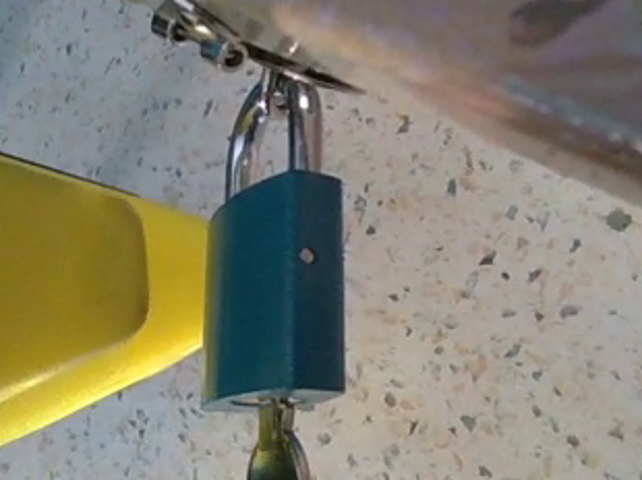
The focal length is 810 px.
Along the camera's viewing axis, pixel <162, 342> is 5 in out.
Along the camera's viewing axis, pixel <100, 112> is 9 in out.
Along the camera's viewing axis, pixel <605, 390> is 5 in out.
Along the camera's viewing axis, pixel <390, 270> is 6 in out.
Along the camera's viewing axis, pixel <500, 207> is 6 in out.
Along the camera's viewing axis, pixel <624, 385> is 5 in out.
